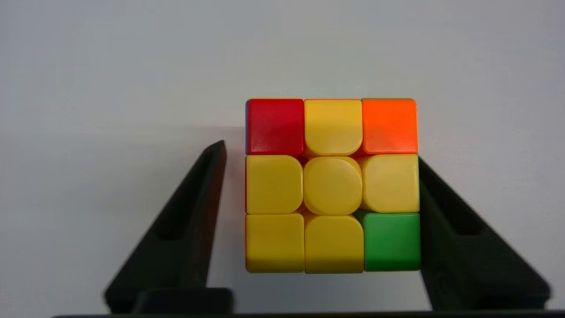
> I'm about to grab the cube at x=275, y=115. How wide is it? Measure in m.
The cube at x=275, y=115: about 0.019 m.
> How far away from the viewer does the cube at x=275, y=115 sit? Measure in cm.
The cube at x=275, y=115 sits about 9.6 cm away.
